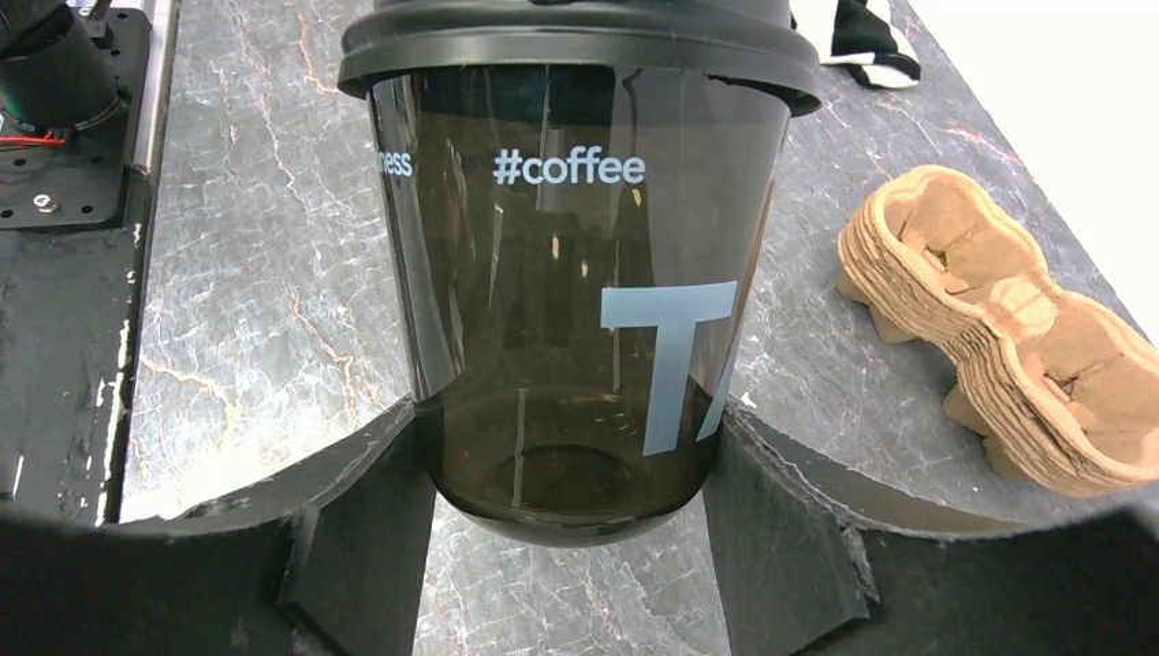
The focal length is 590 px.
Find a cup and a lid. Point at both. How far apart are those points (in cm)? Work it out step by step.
Cup: at (581, 119), depth ≈ 8.1 cm
Lid: at (730, 40), depth ≈ 7.9 cm
Offset in the image plane ≈ 2.3 cm
Depth offset = 8.1 − 7.9 = 0.2 cm
Total distance = √(offset in the image plane² + depth offset²) = √(2.3² + 0.2²) = 2.3 cm
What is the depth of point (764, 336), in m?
0.401
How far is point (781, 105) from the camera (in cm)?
9.5
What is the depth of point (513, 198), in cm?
8.6
